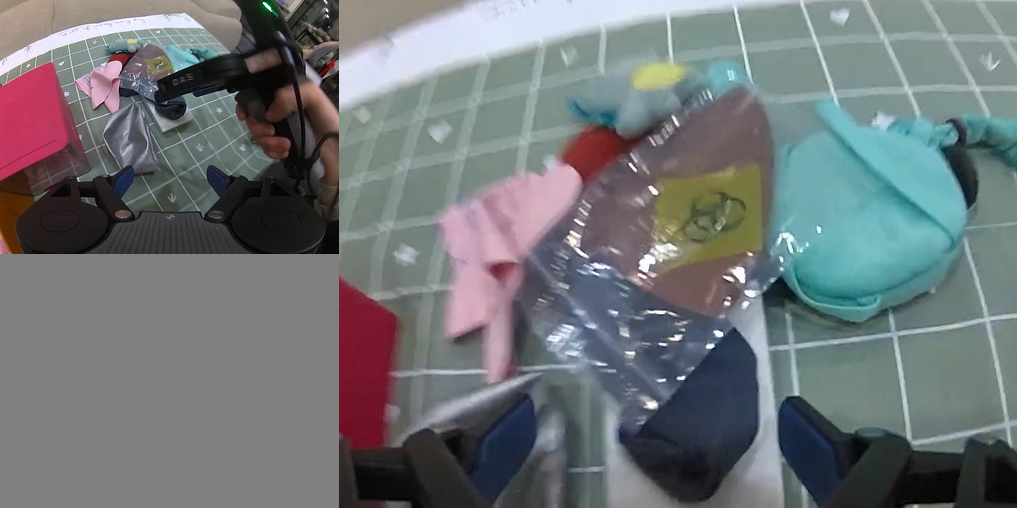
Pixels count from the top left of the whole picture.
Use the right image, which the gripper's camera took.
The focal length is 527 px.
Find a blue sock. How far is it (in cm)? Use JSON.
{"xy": [701, 427], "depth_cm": 18.8}
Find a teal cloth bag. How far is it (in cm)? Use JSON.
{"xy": [869, 223], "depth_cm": 21.0}
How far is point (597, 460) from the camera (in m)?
0.224
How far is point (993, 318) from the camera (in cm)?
20.8
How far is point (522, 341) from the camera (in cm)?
25.7
